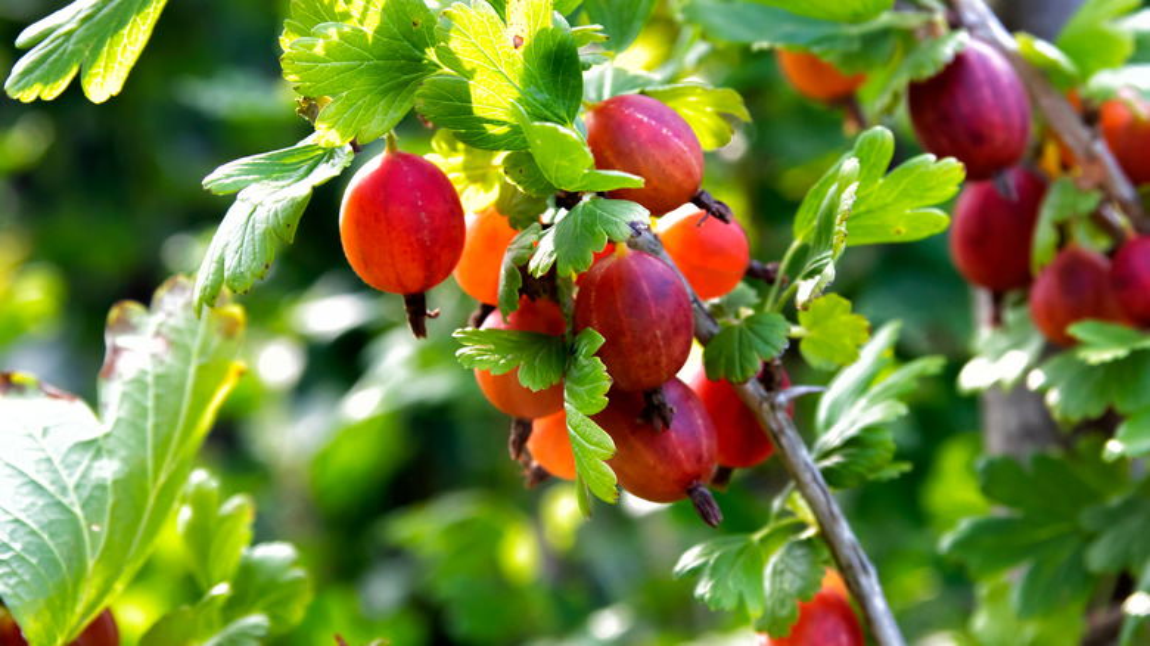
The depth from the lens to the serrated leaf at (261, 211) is 21.7 cm.
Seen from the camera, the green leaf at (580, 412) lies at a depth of 21.4 cm.
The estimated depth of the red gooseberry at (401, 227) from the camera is 22.4 cm.
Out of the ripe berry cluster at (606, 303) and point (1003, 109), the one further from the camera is point (1003, 109).
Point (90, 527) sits 25.3 cm from the camera.
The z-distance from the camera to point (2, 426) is 25.6 cm.
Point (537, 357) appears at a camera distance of 22.2 cm.
